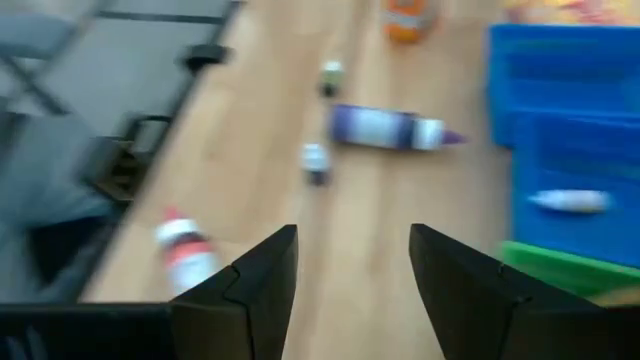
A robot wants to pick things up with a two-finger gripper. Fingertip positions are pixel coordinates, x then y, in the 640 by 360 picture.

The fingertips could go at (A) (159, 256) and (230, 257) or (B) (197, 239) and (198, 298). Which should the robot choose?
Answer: A

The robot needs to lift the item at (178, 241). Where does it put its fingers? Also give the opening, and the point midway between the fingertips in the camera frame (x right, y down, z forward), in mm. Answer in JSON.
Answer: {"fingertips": [[160, 261], [218, 231]], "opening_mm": 50, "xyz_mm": [-108, 53, 262]}

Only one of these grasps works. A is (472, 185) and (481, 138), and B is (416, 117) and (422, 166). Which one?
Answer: B

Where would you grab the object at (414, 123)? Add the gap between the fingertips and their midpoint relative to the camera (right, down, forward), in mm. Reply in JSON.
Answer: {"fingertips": [[387, 172], [388, 109]], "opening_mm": 75, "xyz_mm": [62, -40, 303]}

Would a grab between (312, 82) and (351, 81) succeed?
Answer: Yes

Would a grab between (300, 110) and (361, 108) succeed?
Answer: No

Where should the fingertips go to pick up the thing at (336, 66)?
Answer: [[313, 81], [350, 82]]

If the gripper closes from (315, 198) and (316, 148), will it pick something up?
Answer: Yes

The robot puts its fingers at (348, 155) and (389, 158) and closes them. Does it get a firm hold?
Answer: No

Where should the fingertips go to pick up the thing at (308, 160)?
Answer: [[296, 175], [339, 169]]

